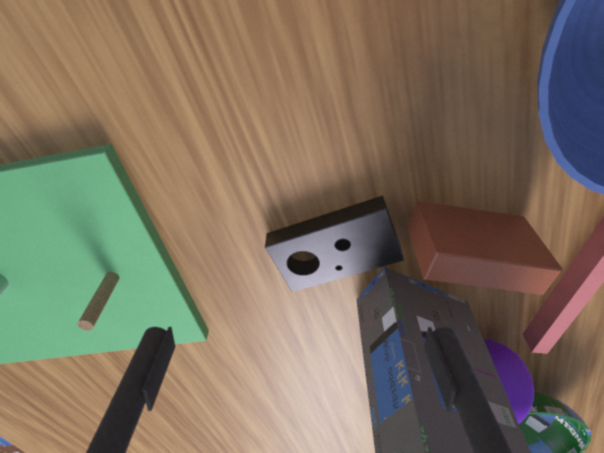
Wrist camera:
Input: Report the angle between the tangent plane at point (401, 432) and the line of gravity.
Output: 0 degrees.
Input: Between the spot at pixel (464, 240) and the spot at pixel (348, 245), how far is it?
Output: 0.059 metres.
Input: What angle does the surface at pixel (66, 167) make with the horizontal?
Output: 0 degrees.
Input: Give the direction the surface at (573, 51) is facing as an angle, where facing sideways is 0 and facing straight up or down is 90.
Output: 55 degrees.
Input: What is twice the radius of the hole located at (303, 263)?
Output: 0.019 metres.
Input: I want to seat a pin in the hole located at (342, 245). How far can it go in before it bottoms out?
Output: 0.007 metres.
